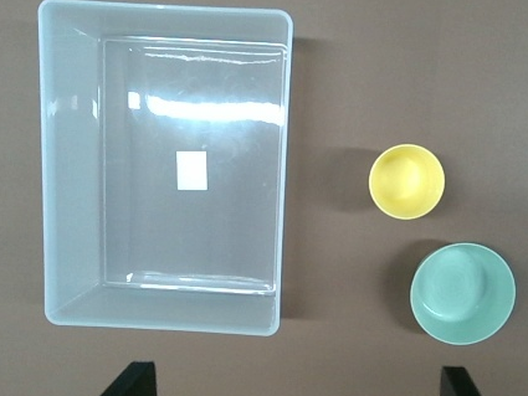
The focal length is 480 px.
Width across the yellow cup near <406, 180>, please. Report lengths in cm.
Somewhere near 8.6 centimeters.
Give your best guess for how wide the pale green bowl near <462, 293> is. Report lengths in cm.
The pale green bowl near <462, 293>: about 12.1 centimeters.
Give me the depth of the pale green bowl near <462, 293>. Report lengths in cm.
Around 59.0 centimeters.
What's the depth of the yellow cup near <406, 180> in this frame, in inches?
22.3 inches or so.
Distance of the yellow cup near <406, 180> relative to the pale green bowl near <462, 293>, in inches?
Roughly 6.2 inches in a straight line.
